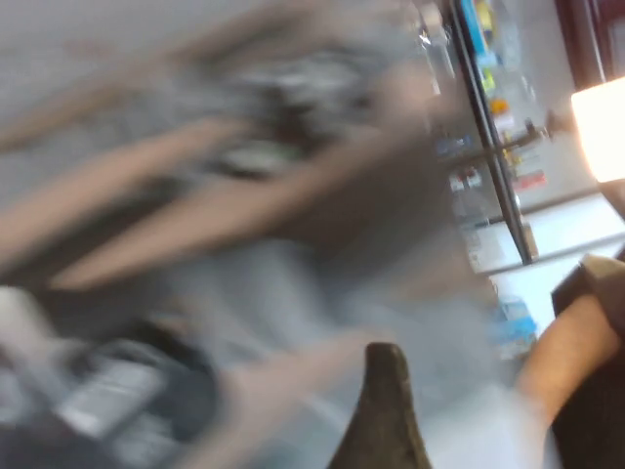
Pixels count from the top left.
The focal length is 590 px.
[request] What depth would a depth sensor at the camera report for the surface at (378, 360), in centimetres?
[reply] The distance from the camera to the surface at (378, 360) is 10.4 cm.
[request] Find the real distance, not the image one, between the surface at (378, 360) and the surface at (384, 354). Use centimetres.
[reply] A string stretched from the surface at (378, 360) to the surface at (384, 354) would measure 0.4 cm.
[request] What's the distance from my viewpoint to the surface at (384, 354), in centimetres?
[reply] The depth of the surface at (384, 354) is 10.7 cm.
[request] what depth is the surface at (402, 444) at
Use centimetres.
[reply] Along the camera's viewing axis, the surface at (402, 444) is 7.8 cm out.
